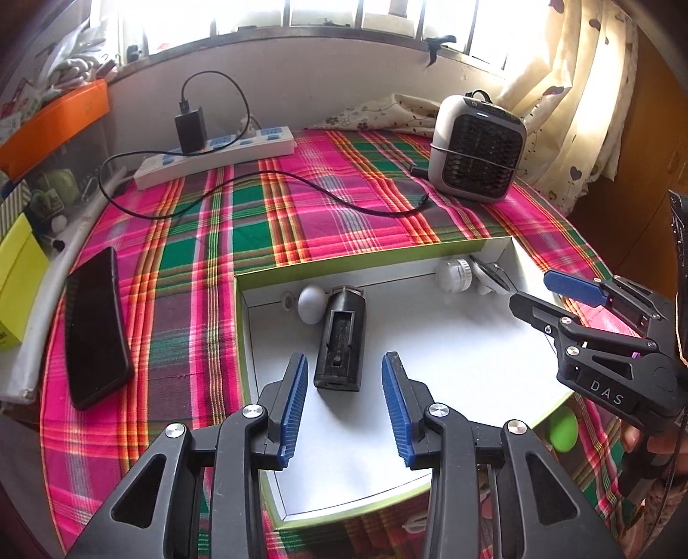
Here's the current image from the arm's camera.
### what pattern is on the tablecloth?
colorful plaid

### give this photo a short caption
gripper reaching over a shallow box on a table

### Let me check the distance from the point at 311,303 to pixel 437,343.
~0.091 meters.

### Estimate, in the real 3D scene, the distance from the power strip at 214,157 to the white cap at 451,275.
~0.340 meters.

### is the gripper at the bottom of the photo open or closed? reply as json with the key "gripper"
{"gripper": "open"}

